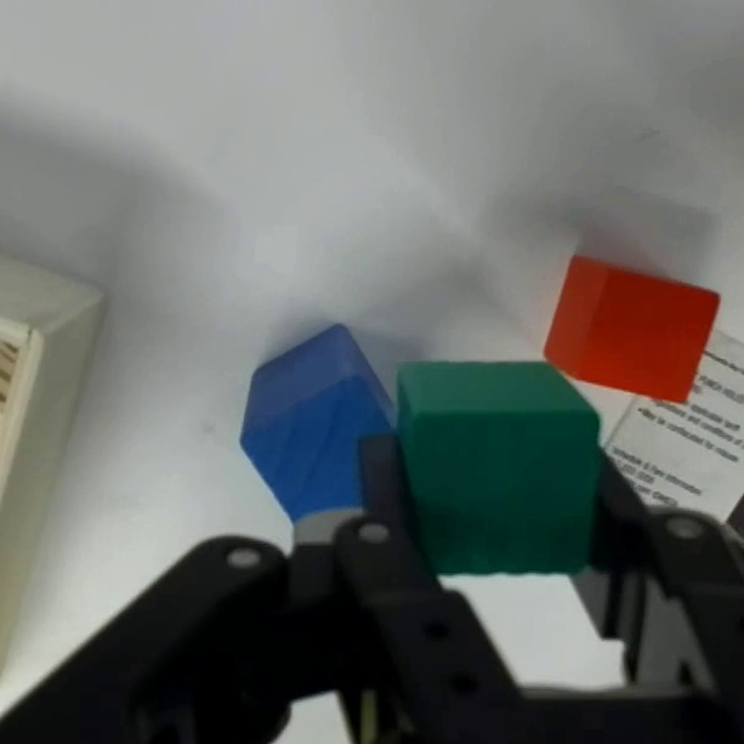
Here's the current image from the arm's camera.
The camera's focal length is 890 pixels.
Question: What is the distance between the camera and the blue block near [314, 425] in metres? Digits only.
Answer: 0.188

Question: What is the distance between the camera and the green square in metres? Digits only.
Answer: 0.142

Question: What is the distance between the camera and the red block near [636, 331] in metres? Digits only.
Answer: 0.214

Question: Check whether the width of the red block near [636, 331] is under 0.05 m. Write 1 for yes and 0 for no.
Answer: 1

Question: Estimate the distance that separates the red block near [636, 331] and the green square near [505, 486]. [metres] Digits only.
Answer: 0.090

